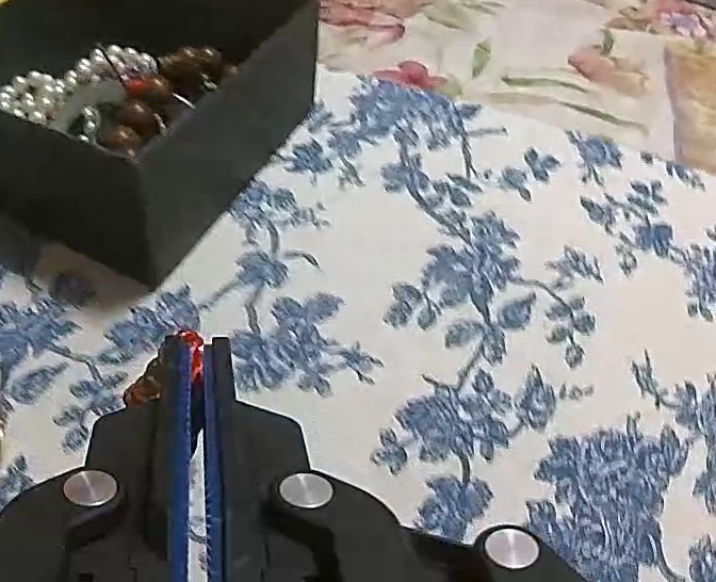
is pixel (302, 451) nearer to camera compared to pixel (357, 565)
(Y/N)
N
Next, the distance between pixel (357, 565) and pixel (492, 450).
A straight line from pixel (357, 565) to pixel (492, 450) would be 12.6 cm long.
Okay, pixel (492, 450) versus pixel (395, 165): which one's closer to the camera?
Of pixel (492, 450) and pixel (395, 165), the one in front from the camera's view is pixel (492, 450).
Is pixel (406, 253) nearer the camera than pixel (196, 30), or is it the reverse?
Out of pixel (406, 253) and pixel (196, 30), closest to the camera is pixel (406, 253).
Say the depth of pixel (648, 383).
From the viewpoint of this photo, pixel (648, 383) is 21.2 cm away.
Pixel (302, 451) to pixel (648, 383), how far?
The 3D distance between pixel (302, 451) and pixel (648, 383) comes to 16.0 cm.
